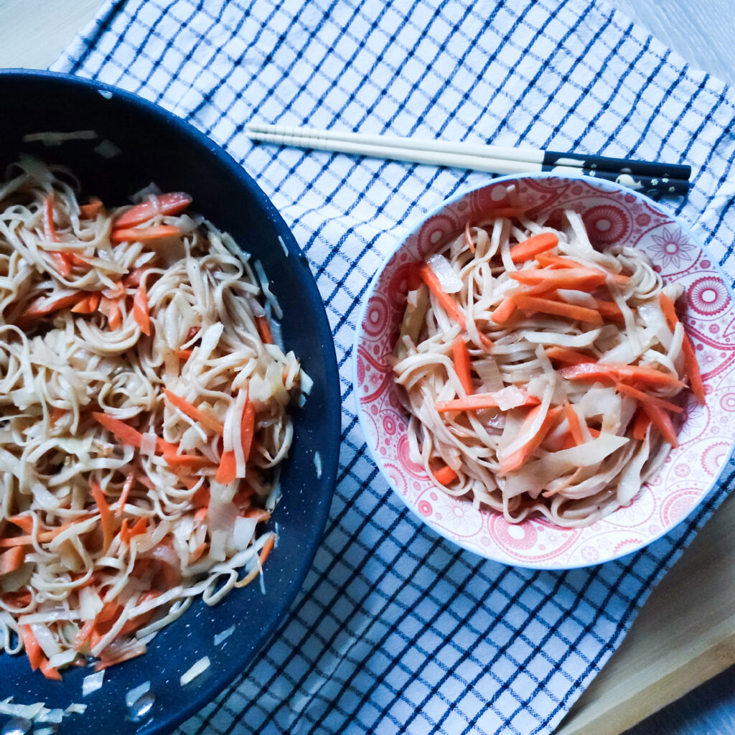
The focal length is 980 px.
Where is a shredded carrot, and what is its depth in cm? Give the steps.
Position in the image: (619, 374)
Opposite edges: (560, 370), (682, 383)
Apparent size = √((682 − 560)² + (383 − 370)²) = 123 px
Physical size ≈ 5.6 cm
Depth = focal length × physical size / apparent size = 980 × 5.6 / 123 = 44.6 cm
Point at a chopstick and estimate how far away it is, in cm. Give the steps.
Position in the image: (481, 155)
Opposite edges: (245, 129), (686, 177)
Apparent size = √((686 − 245)² + (177 − 129)²) = 444 px
Physical size ≈ 22.6 cm
Depth = focal length × physical size / apparent size = 980 × 22.6 / 444 = 49.9 cm
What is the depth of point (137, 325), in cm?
45.6
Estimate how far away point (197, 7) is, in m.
0.52
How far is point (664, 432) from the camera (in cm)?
45.9
